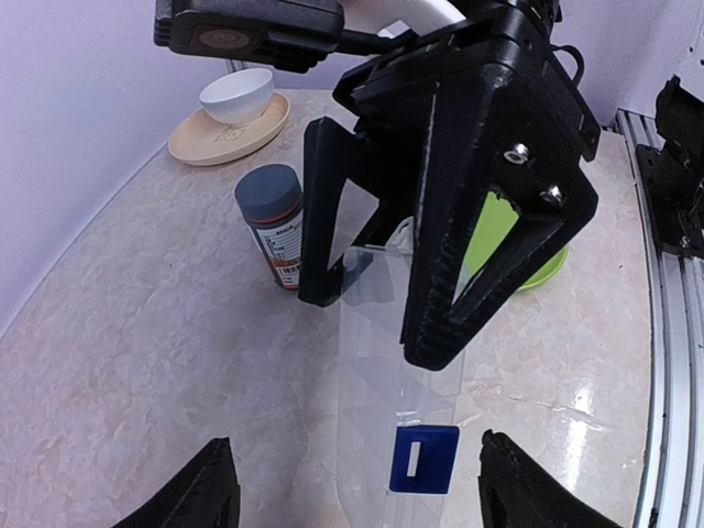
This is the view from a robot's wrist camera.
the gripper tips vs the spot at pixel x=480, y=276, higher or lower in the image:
lower
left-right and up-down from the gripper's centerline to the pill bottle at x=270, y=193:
left: 6.3 cm; up: 1.0 cm
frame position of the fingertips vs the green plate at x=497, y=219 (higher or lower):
lower
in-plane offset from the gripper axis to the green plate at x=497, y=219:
right: 14.5 cm; down: 3.5 cm
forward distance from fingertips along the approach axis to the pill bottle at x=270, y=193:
21.8 cm
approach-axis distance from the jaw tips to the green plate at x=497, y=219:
28.9 cm
